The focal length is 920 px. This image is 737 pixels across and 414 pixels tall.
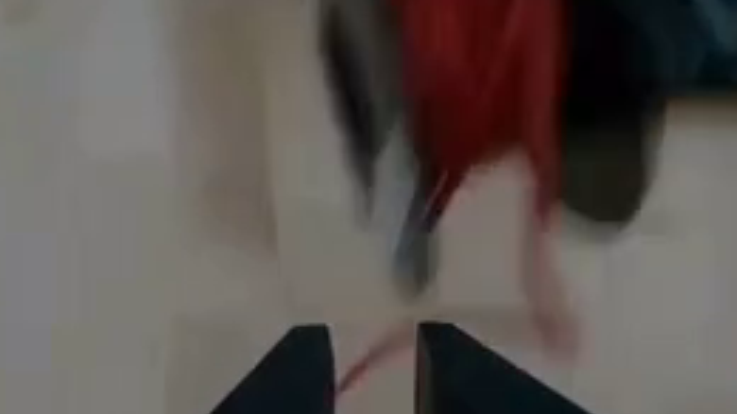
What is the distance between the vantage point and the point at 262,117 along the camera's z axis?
16.51 inches

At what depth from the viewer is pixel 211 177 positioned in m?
0.391

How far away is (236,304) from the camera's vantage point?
1.142 feet

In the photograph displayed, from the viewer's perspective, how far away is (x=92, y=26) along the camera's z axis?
0.454m

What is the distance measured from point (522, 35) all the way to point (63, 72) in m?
0.320

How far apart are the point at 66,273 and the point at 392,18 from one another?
22.5cm

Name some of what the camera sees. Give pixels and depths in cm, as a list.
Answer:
- spool [463,1]: 16.0 cm

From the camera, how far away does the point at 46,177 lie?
382 millimetres

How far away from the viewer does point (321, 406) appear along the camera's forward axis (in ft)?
0.267

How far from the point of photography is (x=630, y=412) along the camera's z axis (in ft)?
1.094

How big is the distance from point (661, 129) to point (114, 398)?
0.275 meters

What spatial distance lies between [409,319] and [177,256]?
3.70 inches

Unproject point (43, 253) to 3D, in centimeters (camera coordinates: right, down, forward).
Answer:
(-12.9, 1.8, 35.4)

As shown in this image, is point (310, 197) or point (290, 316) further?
point (310, 197)

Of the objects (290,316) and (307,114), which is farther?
(307,114)

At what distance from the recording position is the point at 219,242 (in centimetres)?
36.8

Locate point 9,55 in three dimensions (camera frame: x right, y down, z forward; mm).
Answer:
(-175, -74, 435)
